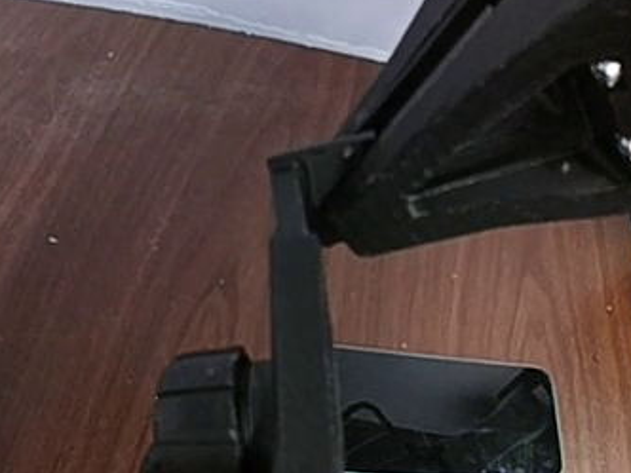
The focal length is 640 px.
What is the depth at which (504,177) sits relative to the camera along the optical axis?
0.428ft

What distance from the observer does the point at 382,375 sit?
334 mm

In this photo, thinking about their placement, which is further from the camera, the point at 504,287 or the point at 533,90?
the point at 504,287

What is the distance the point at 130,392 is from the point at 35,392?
5.1 cm

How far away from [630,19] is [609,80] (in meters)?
0.015

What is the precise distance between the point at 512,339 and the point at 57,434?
0.258 m

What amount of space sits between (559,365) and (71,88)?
1.284 feet

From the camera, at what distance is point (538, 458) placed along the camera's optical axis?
1.018 ft

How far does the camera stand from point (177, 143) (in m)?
0.429

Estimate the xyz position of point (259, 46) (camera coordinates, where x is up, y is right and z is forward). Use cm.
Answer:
(15.7, -4.8, 51.3)

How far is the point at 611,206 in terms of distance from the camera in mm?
128

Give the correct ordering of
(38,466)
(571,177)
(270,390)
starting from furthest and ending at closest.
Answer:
1. (38,466)
2. (571,177)
3. (270,390)

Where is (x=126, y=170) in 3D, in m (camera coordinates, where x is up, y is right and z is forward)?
(0.043, -0.124, 0.407)

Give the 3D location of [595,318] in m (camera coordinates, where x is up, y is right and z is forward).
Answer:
(-0.053, 0.179, 0.380)

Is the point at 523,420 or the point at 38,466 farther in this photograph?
the point at 523,420

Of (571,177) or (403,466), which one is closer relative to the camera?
(571,177)

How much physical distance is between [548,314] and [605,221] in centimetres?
10.8

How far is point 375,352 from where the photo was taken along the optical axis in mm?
343

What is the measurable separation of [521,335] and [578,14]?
0.982ft

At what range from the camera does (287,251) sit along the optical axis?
0.354 ft

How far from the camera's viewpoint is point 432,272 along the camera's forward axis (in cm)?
38.8

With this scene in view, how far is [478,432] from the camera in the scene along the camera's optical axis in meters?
0.317

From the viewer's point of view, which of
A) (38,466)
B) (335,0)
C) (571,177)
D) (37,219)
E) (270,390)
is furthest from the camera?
(335,0)
